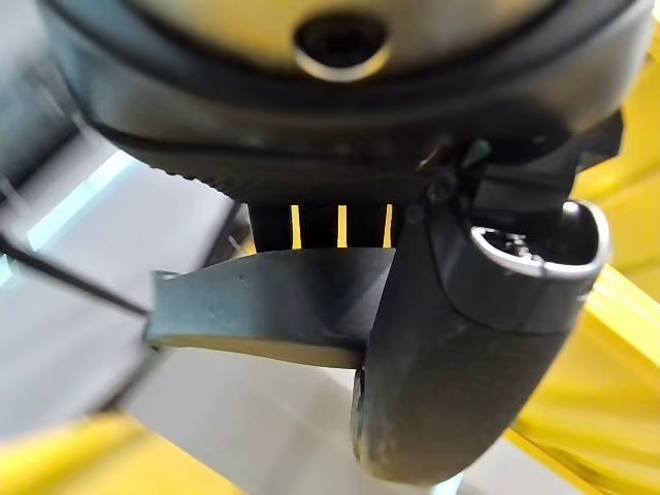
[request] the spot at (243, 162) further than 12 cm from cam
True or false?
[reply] False.
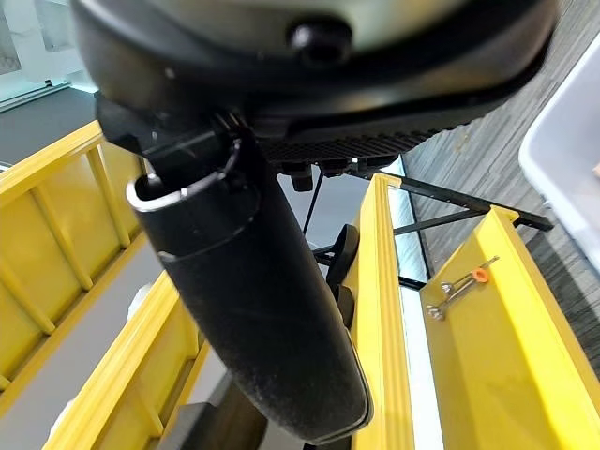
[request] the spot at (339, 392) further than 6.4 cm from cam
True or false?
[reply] True.
